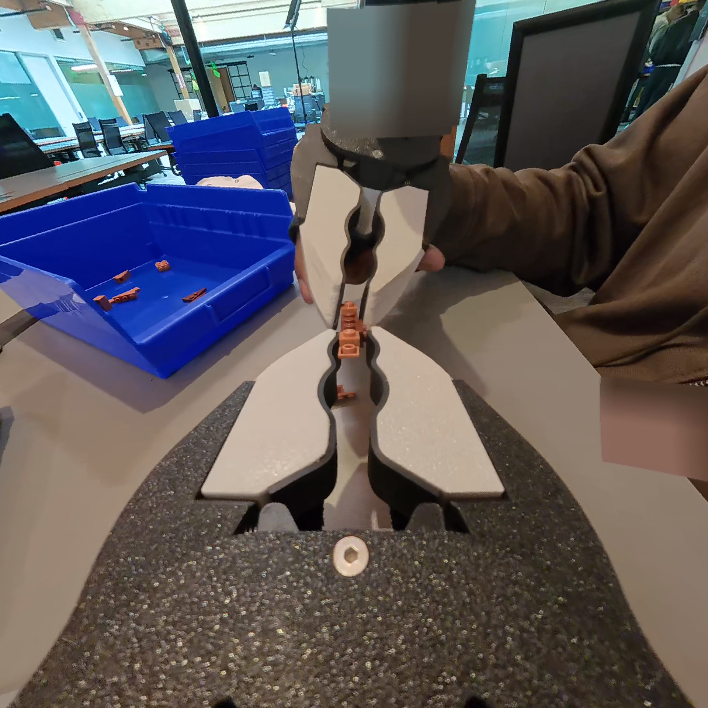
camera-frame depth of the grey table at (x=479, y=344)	26 centimetres
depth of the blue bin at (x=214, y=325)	27 centimetres
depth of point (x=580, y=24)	59 centimetres
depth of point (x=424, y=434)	8 centimetres
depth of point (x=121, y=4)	467 centimetres
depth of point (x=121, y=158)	233 centimetres
